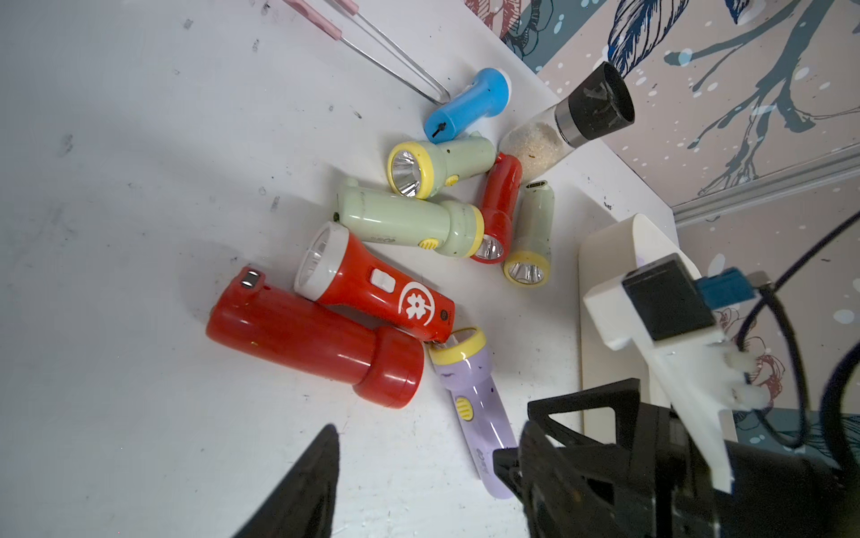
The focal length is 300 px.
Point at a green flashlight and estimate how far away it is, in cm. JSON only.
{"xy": [383, 217], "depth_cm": 21.5}
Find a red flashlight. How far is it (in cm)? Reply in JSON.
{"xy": [264, 322], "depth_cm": 15.7}
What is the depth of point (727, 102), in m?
0.537
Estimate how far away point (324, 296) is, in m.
0.179
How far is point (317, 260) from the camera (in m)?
0.173
